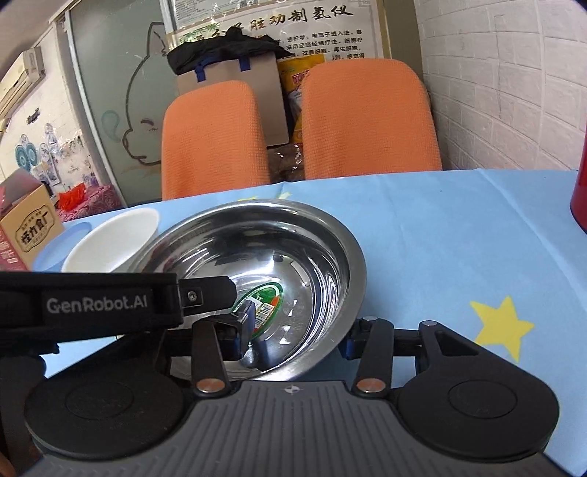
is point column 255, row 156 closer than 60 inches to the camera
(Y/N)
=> Y
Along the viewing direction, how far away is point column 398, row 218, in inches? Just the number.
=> 9.4
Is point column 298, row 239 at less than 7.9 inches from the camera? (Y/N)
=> Y
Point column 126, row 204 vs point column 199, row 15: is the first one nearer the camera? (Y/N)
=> N
